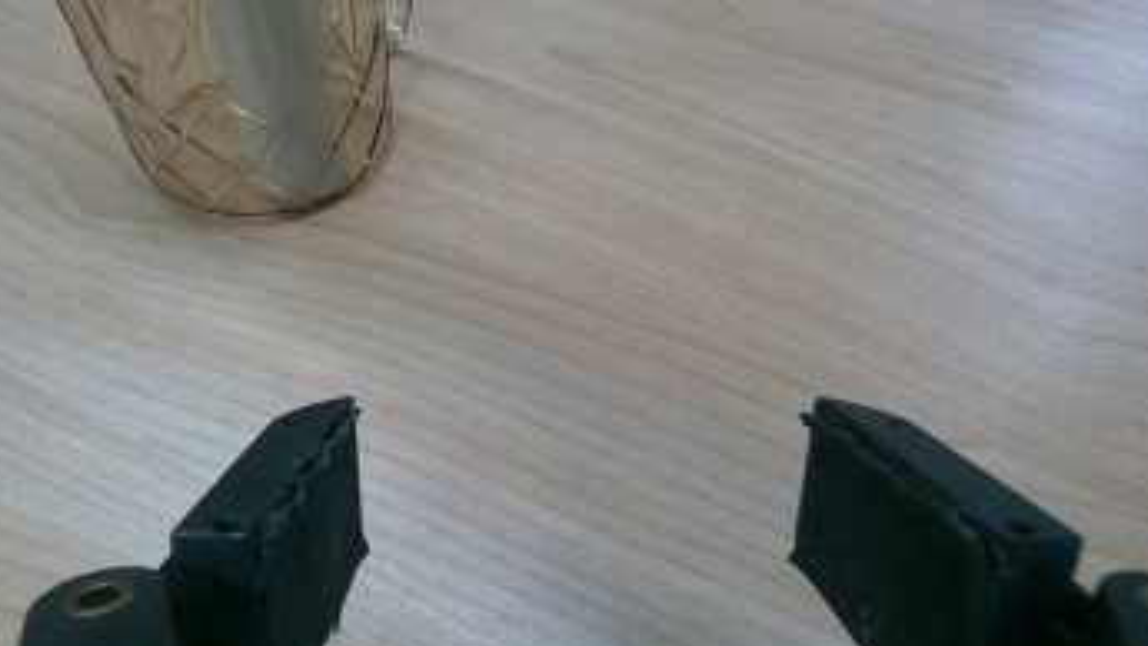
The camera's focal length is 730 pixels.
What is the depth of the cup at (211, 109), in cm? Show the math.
Real size ~ 6.8 cm
Endpoints: (111, 109), (390, 109)
Size in the image = 390 - 111 = 279 px
Distance from the camera = focal length * real size / size in the image = 730 * 6.8 / 279 = 17.8 cm
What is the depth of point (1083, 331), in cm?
18.2
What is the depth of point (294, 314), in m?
0.17
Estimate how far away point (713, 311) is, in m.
0.18
